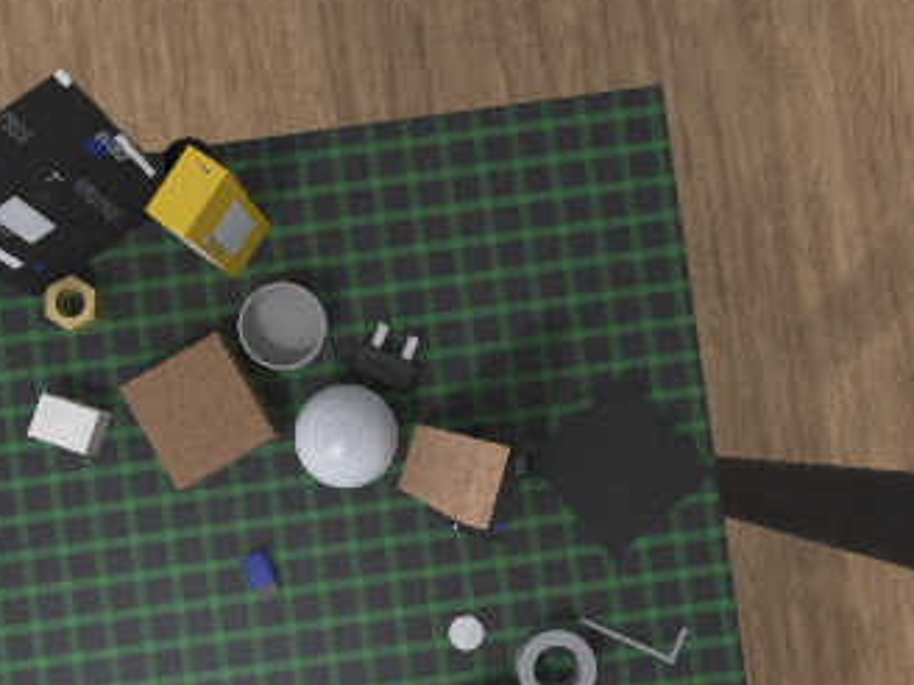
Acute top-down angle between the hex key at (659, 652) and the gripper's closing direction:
25°
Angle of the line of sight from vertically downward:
6°
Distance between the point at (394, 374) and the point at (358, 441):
70 mm
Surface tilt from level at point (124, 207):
79°
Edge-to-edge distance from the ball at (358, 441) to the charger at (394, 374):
12 mm
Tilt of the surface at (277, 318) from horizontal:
0°
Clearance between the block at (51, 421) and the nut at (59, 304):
45 mm
